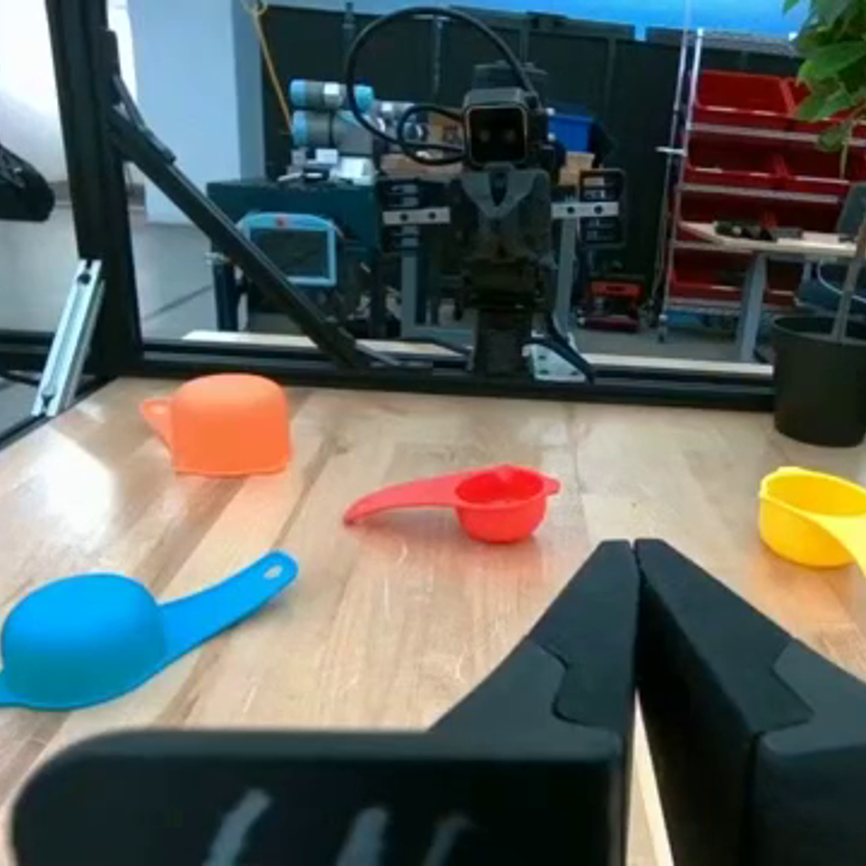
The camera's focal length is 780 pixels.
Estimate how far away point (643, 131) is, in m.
4.255
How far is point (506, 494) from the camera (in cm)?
49.3
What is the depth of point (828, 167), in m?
4.139
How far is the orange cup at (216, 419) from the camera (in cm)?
52.8
